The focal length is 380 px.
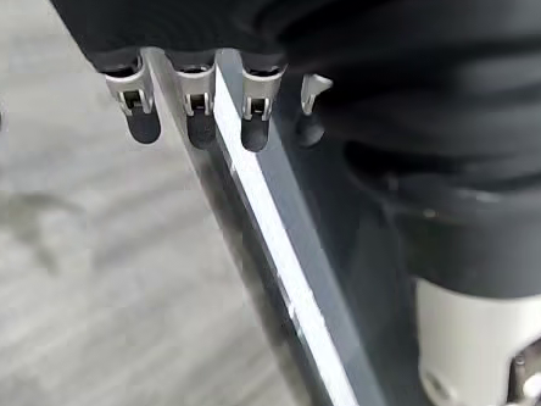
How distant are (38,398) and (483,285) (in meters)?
0.636

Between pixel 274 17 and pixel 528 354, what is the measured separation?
77 millimetres

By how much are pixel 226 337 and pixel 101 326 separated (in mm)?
210

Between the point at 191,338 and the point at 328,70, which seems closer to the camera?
the point at 328,70

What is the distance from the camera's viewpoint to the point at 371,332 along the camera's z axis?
0.646m

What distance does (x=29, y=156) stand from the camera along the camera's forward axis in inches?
21.44

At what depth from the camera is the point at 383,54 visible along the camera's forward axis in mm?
57

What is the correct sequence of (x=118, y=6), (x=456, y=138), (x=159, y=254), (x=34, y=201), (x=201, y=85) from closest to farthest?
(x=456, y=138), (x=118, y=6), (x=201, y=85), (x=34, y=201), (x=159, y=254)

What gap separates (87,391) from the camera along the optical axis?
55.5cm

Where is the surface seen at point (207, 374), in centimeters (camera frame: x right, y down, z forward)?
(-10.7, 29.1, 65.0)

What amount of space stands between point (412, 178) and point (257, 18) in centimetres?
4.1

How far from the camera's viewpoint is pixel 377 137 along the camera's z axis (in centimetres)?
6.5

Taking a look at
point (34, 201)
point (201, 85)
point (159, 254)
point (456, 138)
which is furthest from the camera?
point (159, 254)

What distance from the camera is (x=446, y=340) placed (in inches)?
2.92

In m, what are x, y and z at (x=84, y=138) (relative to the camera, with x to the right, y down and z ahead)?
(-0.293, -0.102, 0.584)

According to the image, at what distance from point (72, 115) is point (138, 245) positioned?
230 millimetres

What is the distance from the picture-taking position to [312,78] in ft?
0.348

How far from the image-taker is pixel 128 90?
15.4 centimetres

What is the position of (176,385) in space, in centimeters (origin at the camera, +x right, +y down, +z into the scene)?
(-15.4, 29.6, 62.1)

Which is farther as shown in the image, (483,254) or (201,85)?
(201,85)

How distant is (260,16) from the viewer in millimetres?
70

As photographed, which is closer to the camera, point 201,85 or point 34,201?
point 201,85

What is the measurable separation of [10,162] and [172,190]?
0.239 metres
